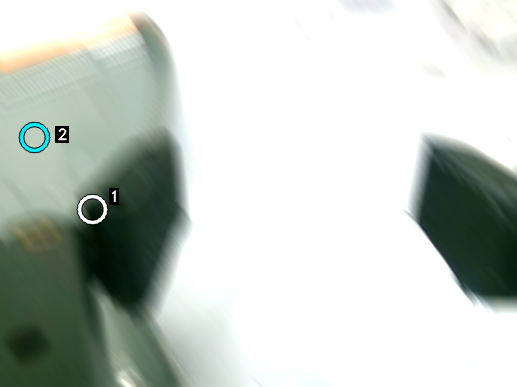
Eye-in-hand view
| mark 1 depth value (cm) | 7.7 |
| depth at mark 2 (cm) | 19.1 |
